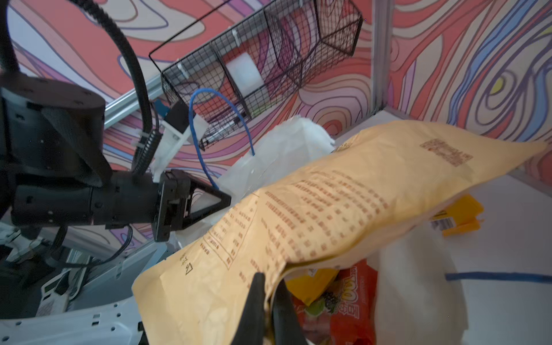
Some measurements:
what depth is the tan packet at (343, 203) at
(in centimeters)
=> 9.8 cm
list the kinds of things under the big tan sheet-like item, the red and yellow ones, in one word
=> packets
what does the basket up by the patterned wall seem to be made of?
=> metal wire
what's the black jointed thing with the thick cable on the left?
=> a robot arm
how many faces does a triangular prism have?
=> five faces
